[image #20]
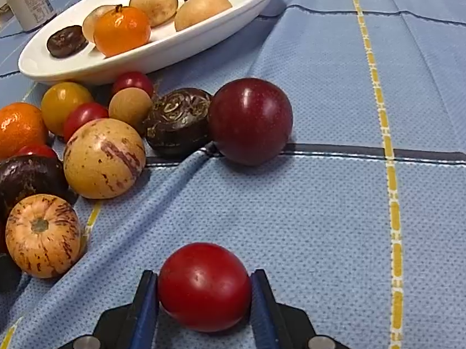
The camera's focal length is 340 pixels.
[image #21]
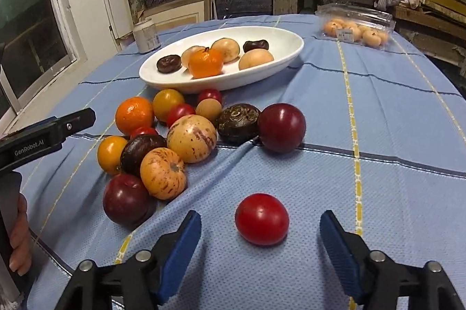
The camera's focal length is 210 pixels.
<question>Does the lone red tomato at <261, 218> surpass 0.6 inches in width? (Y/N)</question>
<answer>Y.</answer>
